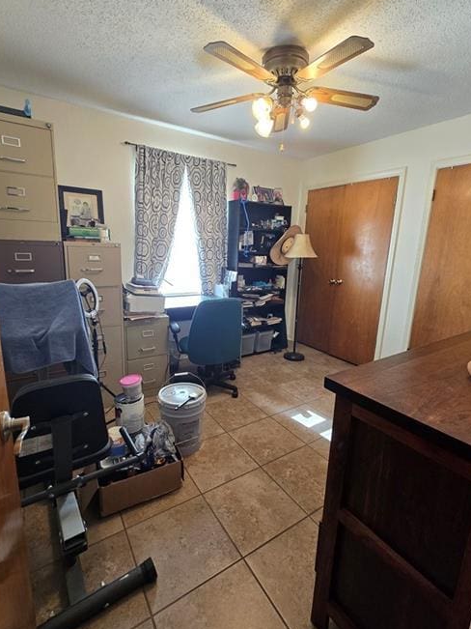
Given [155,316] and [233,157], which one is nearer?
[155,316]

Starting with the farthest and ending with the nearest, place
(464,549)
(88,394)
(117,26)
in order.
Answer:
(117,26), (88,394), (464,549)

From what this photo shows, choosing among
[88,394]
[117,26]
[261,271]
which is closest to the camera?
[88,394]

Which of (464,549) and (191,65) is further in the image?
(191,65)

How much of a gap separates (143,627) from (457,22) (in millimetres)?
2993

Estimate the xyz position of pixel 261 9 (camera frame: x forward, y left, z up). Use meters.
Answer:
(1.41, -0.12, 1.47)

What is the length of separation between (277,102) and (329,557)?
7.39 feet

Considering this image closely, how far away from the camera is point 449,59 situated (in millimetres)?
1751

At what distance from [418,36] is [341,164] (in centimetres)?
201

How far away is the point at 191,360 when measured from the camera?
2544 mm

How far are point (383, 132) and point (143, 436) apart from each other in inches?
136

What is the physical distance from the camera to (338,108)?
2.41m

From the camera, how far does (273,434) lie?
7.42ft

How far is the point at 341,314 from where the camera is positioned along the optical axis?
146 inches

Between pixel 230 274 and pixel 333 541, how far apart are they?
2853 millimetres

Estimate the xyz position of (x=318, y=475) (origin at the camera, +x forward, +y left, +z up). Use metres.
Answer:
(1.87, -0.51, -1.00)

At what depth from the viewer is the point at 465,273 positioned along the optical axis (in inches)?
103

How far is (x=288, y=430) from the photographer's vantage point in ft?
7.60

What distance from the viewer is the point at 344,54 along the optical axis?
1.36m

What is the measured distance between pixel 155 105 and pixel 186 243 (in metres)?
1.33

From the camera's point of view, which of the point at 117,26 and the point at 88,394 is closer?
the point at 88,394

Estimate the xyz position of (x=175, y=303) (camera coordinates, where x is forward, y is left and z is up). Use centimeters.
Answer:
(310, 63, 11)

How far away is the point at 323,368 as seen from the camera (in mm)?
3486
